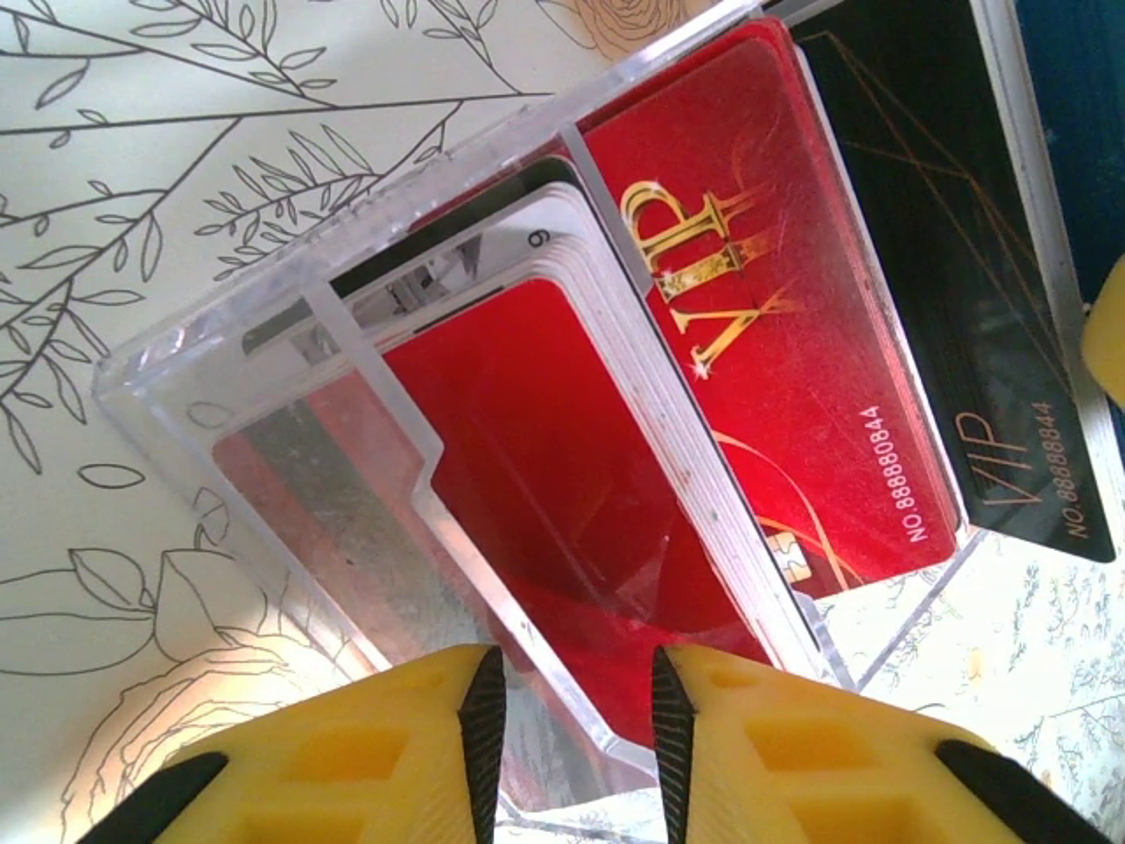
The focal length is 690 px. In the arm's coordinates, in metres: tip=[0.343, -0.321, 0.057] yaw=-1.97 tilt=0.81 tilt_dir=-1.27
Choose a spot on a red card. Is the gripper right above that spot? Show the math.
Red card: pixel (716, 166)
Going straight down, the gripper lands at: (565, 667)
Offset right in the image ≈ 0.008 m
Offset up in the image ≈ 0.066 m
Image right, in the arm's axes = (cos(yaw), sin(yaw)) = (cos(-1.97), sin(-1.97)) = (-0.389, -0.921)
Image up, in the arm's axes = (-sin(yaw), cos(yaw)) = (0.921, -0.389)
Move = offset right × image right + offset up × image up = 0.008 × (-0.389, -0.921) + 0.066 × (0.921, -0.389) = (0.058, -0.033) m
Target = tip + move = (0.343, -0.321) + (0.058, -0.033) = (0.401, -0.354) m
Distance to move = √(0.058² + (-0.033)²) = 0.067 m
Lined up (within 0.02 m)? 0.067 ≥ 0.02, so no
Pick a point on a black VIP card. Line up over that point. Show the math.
Black VIP card: pixel (900, 71)
Going straight down, the gripper lands at: (565, 667)
Offset right in the image ≈ 0.019 m
Offset up in the image ≈ 0.074 m
Image right, in the arm's axes = (cos(yaw), sin(yaw)) = (cos(-1.97), sin(-1.97)) = (-0.389, -0.921)
Image up, in the arm's axes = (-sin(yaw), cos(yaw)) = (0.921, -0.389)
Move = offset right × image right + offset up × image up = 0.019 × (-0.389, -0.921) + 0.074 × (0.921, -0.389) = (0.061, -0.046) m
Target = tip + move = (0.343, -0.321) + (0.061, -0.046) = (0.404, -0.367) m
Distance to move = √(0.061² + (-0.046)²) = 0.076 m
Lined up before the move (within 0.02 m)? 0.076 ≥ 0.02, so no
